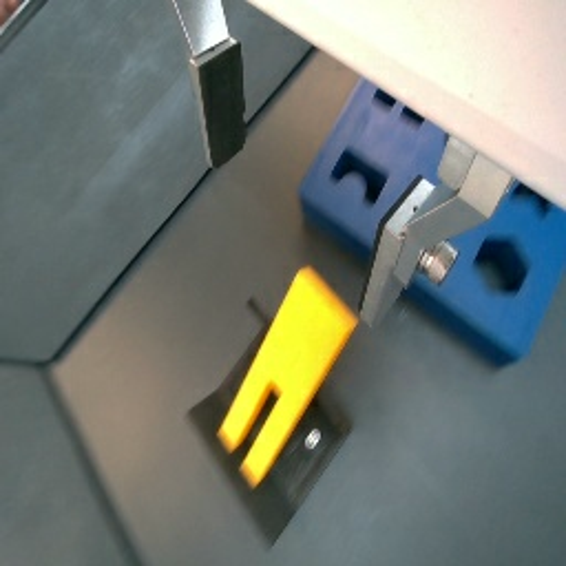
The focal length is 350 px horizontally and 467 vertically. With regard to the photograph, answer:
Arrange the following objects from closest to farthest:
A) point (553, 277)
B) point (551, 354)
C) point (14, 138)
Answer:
point (553, 277)
point (551, 354)
point (14, 138)

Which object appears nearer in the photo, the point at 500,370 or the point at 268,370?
the point at 268,370

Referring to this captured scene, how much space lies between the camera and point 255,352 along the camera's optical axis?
1.203 ft

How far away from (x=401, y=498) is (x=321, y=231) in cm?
21.7

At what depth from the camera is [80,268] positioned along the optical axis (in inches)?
15.93

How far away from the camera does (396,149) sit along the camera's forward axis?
342 mm

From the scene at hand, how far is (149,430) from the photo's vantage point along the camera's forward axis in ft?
1.233

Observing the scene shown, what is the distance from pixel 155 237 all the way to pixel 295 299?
236mm

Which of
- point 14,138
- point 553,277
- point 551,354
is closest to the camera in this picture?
point 553,277

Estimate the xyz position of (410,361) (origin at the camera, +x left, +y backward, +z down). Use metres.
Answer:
(-0.133, -0.342, 0.059)

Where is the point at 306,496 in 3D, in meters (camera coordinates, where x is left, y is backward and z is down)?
(-0.028, -0.325, 0.152)

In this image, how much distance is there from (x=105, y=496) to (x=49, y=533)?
0.052 m

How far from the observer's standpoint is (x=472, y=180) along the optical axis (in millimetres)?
93

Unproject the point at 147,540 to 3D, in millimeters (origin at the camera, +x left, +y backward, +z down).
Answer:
(132, -349, 197)

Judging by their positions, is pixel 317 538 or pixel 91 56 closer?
pixel 317 538

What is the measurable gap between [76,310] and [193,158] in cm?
19.7

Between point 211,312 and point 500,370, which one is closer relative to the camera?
point 500,370

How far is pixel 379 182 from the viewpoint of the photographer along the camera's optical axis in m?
0.357

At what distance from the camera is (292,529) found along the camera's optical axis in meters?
0.326

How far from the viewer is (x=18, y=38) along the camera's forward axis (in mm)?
351

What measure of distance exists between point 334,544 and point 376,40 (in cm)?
32.8

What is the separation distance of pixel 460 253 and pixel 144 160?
0.347 m

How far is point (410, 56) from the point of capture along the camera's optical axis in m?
0.077
